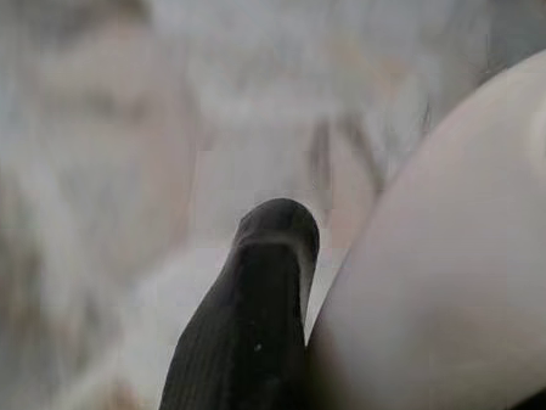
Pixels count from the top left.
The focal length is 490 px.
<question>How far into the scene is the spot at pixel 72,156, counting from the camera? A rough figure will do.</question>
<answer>Approx. 81 centimeters.</answer>
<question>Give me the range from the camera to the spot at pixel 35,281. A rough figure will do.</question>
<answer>Approx. 70 centimeters.</answer>
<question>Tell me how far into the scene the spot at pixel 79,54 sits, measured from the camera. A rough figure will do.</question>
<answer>Approx. 87 centimeters.</answer>
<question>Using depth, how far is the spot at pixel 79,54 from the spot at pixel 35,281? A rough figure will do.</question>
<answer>Approx. 42 centimeters.</answer>
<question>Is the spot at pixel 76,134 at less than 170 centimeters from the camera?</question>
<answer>Yes.</answer>
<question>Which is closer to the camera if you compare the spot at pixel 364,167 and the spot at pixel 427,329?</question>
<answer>The spot at pixel 427,329.</answer>
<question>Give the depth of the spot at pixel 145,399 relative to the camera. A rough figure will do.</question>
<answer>Approx. 72 centimeters.</answer>
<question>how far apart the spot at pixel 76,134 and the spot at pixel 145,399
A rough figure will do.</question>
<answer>Approx. 44 centimeters.</answer>
